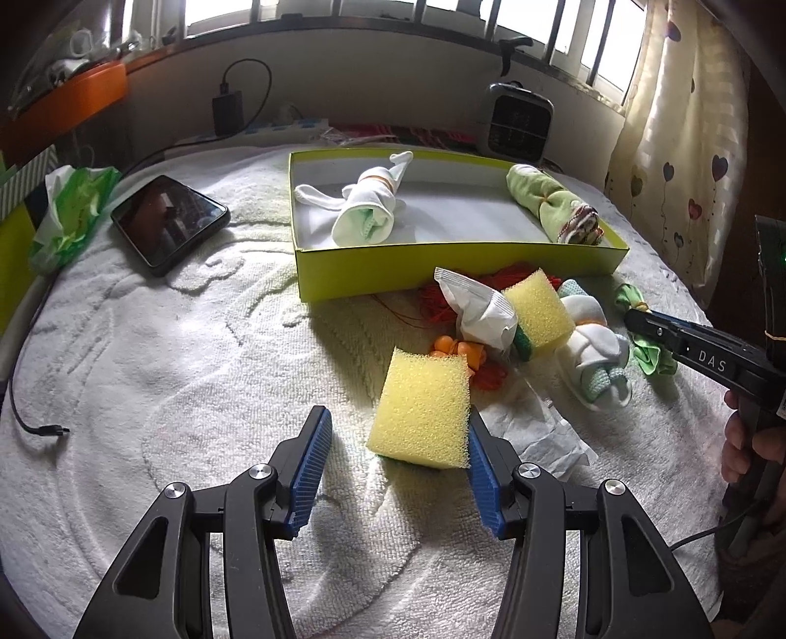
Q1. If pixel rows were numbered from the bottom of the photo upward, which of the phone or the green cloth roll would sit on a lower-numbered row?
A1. the green cloth roll

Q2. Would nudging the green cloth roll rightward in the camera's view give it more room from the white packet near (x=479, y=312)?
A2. yes

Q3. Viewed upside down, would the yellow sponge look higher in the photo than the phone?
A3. yes

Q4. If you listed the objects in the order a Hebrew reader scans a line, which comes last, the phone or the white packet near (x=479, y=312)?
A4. the phone

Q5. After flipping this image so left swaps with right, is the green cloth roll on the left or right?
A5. left

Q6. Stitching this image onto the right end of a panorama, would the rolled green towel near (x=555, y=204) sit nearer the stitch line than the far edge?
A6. no

